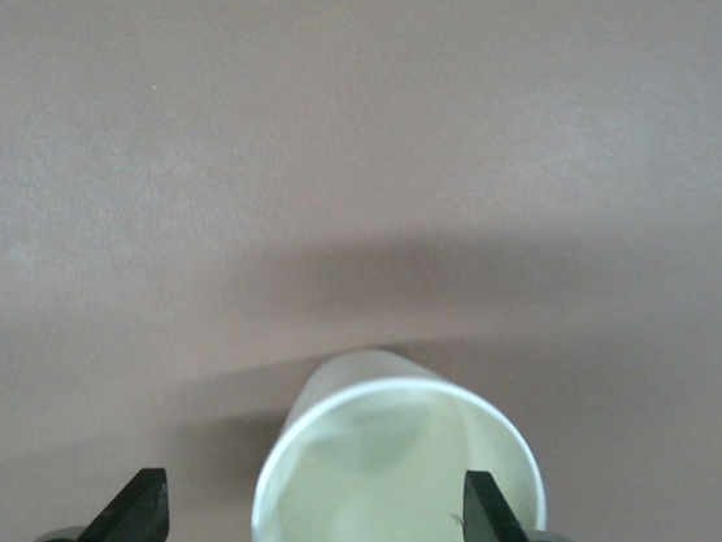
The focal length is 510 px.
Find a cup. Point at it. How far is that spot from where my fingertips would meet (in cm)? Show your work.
Where the fingertips would meet: at (315, 497), depth ~ 16.4 cm
Cup: at (359, 499), depth ~ 19.3 cm
Forward = object depth - fingertip depth = 19.3 - 16.4 = 2.9 cm
Right of the fingertips ~ 1.5 cm
Down from the fingertips ~ 1.2 cm
Total distance = sqrt(forward**2 + right**2 + down**2) = sqrt(2.9**2 + 1.5**2 + 1.2**2) = 3.5 cm
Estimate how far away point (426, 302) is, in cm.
20.4
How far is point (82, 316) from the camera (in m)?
0.192
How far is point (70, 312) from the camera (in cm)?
19.2
